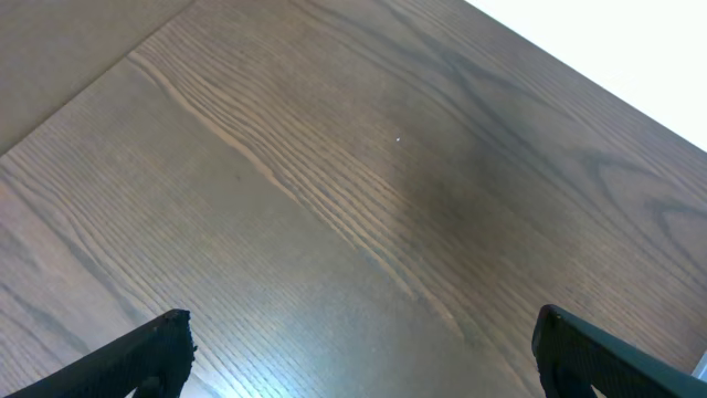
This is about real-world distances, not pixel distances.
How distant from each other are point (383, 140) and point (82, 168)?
13.43 inches

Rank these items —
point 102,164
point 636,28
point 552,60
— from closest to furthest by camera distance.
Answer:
point 636,28
point 102,164
point 552,60

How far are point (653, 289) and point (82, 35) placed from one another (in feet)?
2.393

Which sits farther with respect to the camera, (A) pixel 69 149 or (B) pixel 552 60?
(B) pixel 552 60

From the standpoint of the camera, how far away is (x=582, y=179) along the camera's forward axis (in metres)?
0.405

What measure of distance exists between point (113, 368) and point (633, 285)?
1.502 feet

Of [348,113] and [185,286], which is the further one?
[348,113]

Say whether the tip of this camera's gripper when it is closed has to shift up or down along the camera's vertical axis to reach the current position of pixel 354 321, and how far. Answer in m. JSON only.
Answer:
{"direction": "down", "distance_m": 0.087}

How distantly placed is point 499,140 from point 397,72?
0.489ft

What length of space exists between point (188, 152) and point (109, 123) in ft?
0.341

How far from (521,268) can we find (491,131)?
0.160 metres

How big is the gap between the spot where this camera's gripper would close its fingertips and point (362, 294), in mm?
276

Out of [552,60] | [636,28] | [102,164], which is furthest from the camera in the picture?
[552,60]

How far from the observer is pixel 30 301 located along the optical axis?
35.6 cm

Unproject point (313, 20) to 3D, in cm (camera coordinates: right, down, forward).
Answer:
(-5.5, -23.3, 46.4)

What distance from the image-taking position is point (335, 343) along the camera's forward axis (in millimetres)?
350

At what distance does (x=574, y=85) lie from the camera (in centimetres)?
44.2

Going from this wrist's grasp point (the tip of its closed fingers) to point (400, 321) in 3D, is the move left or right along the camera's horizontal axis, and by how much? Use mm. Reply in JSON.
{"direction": "right", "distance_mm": 45}

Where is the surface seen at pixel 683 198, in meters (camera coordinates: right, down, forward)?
(0.370, -0.002, 0.401)

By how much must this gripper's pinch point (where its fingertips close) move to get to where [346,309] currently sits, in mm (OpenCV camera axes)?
(-9, 76, 264)

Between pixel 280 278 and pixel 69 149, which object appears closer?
pixel 280 278

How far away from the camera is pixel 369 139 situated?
0.415m

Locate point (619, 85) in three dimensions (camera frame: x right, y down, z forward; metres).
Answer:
(0.316, -0.137, 0.426)

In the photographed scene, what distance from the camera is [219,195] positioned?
39.2 centimetres

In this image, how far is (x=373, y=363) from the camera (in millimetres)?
345

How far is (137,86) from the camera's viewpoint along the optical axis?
431mm

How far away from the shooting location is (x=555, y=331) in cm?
8.8
